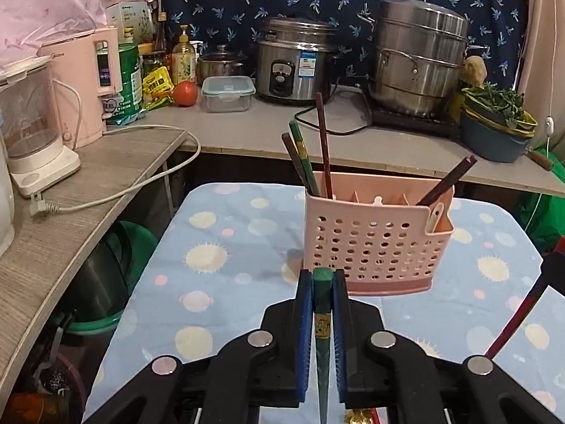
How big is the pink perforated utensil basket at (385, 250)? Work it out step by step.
Physical size: about 16.0 cm
Edge pixels: (376, 295), (380, 175)
Apparent size = sqrt((380 - 376)^2 + (295 - 175)^2) = 120 px
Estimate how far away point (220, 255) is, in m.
0.439
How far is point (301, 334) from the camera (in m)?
0.081
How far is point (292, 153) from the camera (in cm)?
30.0
